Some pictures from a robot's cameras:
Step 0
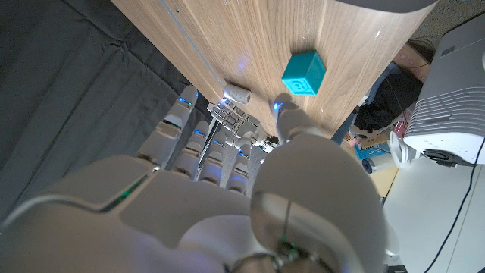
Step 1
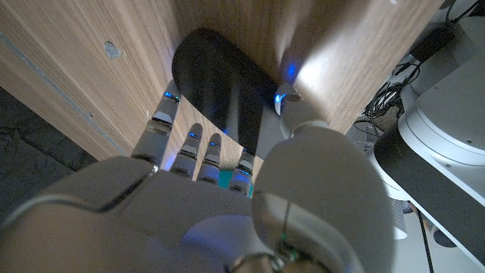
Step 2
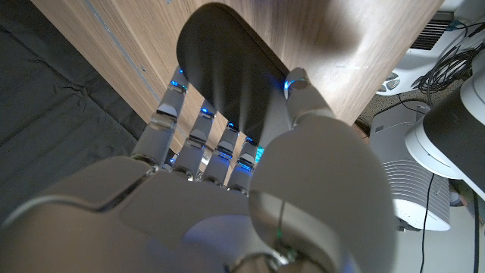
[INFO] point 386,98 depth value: 43.2 inches.
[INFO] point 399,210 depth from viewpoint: 33.6 inches.
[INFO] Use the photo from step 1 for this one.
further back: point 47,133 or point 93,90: Point 47,133.
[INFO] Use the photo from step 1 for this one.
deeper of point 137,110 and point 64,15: Point 137,110.
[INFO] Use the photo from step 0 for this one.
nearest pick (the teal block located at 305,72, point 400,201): The teal block located at 305,72.
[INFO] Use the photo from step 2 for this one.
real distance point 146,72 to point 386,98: 54.2 inches.
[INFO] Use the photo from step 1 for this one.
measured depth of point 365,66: 4.6 inches.
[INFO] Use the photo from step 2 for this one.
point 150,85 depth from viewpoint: 17.4 inches.
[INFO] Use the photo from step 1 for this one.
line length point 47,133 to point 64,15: 24.7 inches.
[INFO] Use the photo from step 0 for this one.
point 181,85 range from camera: 37.7 inches.
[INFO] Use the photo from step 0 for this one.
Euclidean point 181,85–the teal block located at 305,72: 31.9 inches.
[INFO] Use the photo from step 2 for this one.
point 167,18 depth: 9.6 inches.
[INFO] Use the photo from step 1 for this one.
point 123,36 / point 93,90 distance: 6.0 inches.
